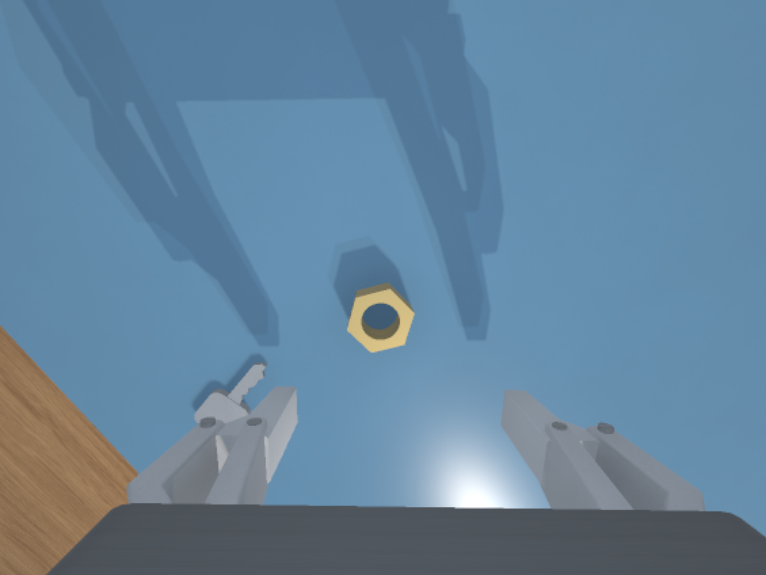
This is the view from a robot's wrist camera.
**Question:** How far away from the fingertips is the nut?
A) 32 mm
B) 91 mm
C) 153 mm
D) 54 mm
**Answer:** A

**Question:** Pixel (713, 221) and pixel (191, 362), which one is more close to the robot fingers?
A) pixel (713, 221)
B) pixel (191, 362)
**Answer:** B

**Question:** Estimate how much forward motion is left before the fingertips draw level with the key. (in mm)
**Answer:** 18 mm

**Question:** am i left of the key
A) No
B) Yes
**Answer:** A

